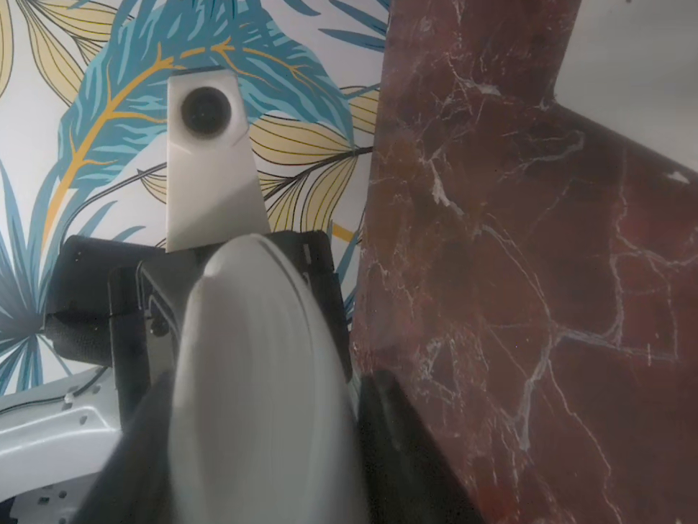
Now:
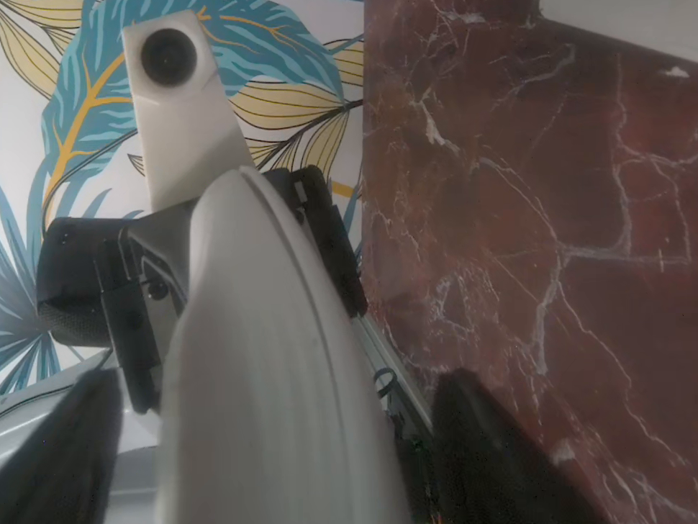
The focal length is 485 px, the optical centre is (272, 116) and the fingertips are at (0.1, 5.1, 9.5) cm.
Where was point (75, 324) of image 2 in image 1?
[79, 340]
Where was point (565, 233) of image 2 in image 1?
[559, 313]
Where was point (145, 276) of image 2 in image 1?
[150, 312]
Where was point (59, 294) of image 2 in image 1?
[67, 309]
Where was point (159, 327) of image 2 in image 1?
[156, 361]
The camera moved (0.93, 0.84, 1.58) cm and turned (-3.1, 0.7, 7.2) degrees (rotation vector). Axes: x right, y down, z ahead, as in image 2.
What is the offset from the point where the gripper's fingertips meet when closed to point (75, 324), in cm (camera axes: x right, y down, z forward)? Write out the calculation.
In image 1: (79, 340)
Lens distortion: small, but non-square pixels can throw off triangulation
Depth ~ 25.9 cm
Right of the camera ~ -10.5 cm
Down from the camera ~ 10.3 cm
Offset = (right, down, depth) - fingertips = (-10.5, 10.3, 25.9) - (0.1, 5.1, 9.5) = (-10.6, 5.2, 16.4) cm
Between the fingers? no
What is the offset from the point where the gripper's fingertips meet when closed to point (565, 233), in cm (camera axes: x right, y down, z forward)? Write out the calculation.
In image 1: (559, 313)
Lens distortion: small, but non-square pixels can throw off triangulation
Depth ~ 28.3 cm
Right of the camera ~ 17.2 cm
Down from the camera ~ 6.4 cm
Offset = (right, down, depth) - fingertips = (17.2, 6.4, 28.3) - (0.1, 5.1, 9.5) = (17.1, 1.3, 18.8) cm
Between the fingers? no
